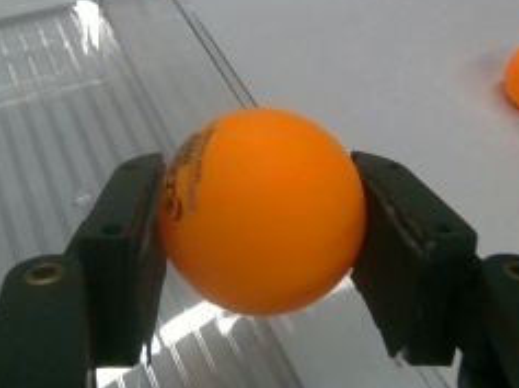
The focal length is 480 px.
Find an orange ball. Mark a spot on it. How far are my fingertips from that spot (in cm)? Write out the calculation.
Where the fingertips would meet: at (251, 193), depth ≈ 11.4 cm
Orange ball: at (263, 196), depth ≈ 7.3 cm
Forward = object depth - fingertip depth = 7.3 - 11.4 = -4.1 cm
Right of the fingertips ≈ -0.1 cm
Down from the fingertips ≈ -0.2 cm
Distance = √(forward² + right² + down²) = √((-4.1)² + (-0.1)² + (-0.2)²) = 4.1 cm
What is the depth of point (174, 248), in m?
0.082
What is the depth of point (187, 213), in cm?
7.8
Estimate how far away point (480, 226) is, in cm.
21.1
